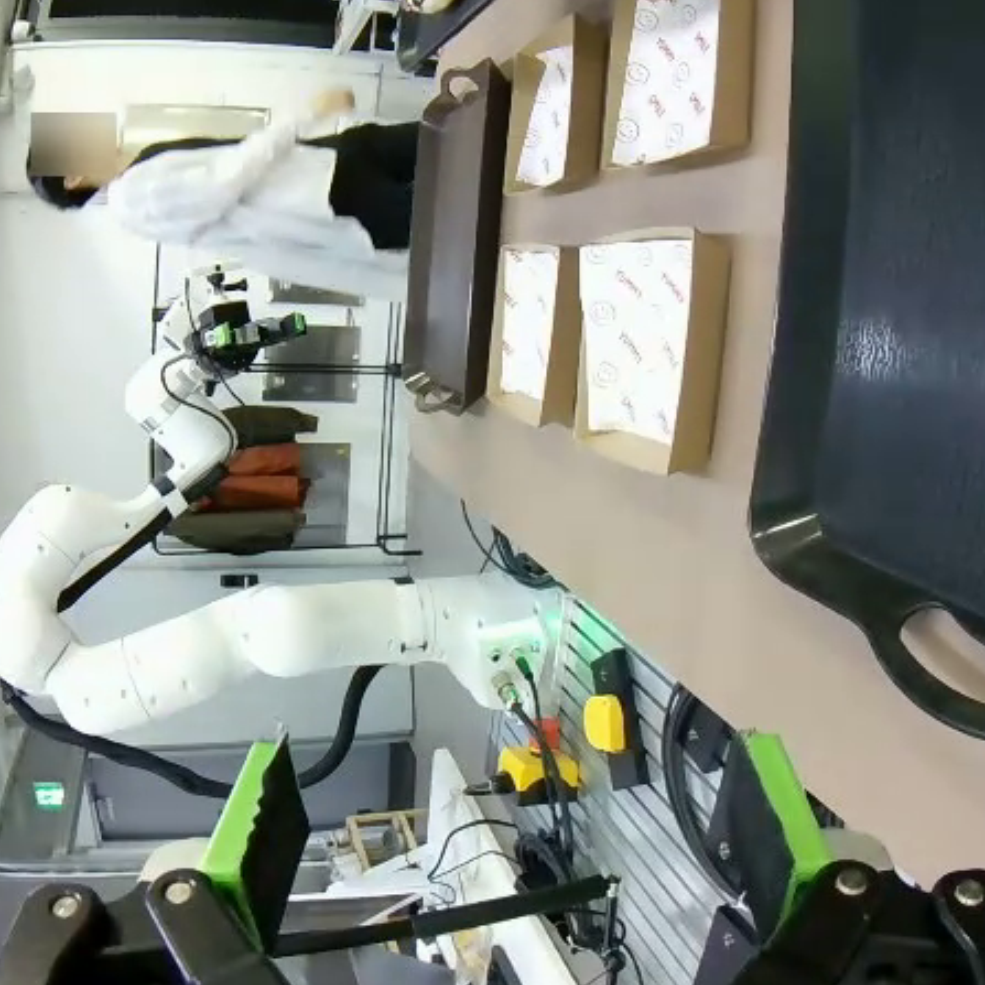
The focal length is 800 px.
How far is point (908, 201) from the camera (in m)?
0.297
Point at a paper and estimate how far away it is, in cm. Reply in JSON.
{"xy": [633, 280], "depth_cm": 50.2}
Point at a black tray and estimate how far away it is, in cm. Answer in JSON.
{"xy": [981, 441], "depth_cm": 27.5}
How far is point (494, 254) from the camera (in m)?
0.789
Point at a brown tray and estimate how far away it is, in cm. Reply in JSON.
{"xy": [461, 126], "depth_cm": 89.7}
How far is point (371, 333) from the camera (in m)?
4.387
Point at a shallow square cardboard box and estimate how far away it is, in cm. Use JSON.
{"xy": [686, 452], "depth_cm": 46.4}
